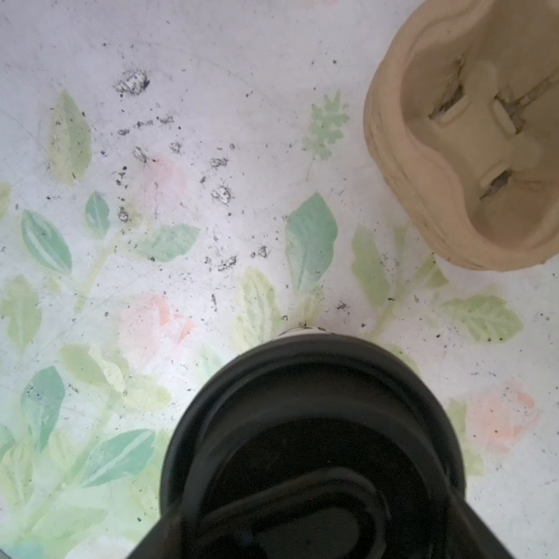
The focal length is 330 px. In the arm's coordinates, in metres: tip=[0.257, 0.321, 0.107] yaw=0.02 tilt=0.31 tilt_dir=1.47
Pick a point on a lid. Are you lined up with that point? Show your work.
Lid: pixel (311, 427)
Spot straight below the gripper: (315, 504)
Gap right in the image ≈ 0.000 m
Gap up in the image ≈ 0.026 m
Image right, in the arm's axes = (cos(yaw), sin(yaw)) = (cos(0.02), sin(0.02)) = (1.000, 0.020)
Image up, in the arm's axes = (-sin(yaw), cos(yaw)) = (-0.020, 1.000)
Move = gap right × image right + gap up × image up = 0.000 × (1.000, 0.020) + 0.026 × (-0.020, 1.000) = (-0.001, 0.026) m
Target = tip + move = (0.257, 0.321) + (-0.001, 0.026) = (0.256, 0.347) m
Length of the move = √((-0.001)² + 0.026²) = 0.026 m
Lined up (within 0.02 m)? 0.026 ≥ 0.02, so no
